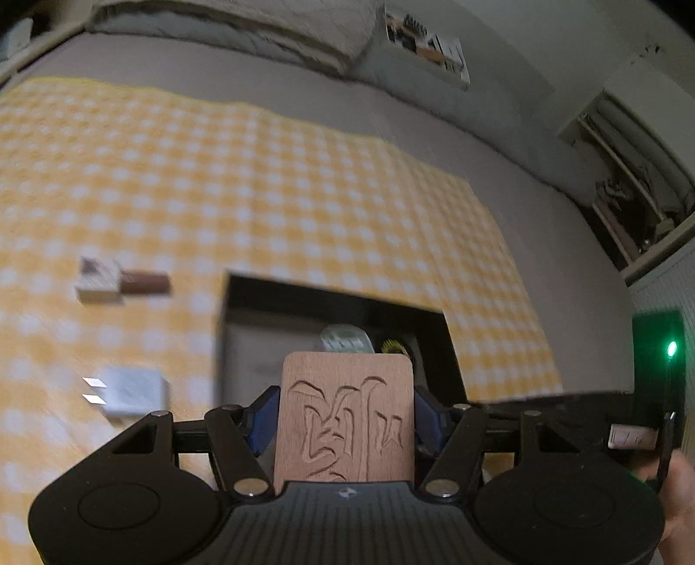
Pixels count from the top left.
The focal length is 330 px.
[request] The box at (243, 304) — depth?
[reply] 24.2 cm from the camera.
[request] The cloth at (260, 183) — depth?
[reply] 36.2 cm from the camera.
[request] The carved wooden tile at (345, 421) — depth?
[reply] 12.8 cm from the camera.
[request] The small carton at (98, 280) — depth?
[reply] 19.8 cm from the camera.
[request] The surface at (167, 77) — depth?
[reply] 38.6 cm from the camera.
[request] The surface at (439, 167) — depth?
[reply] 62.8 cm from the camera.
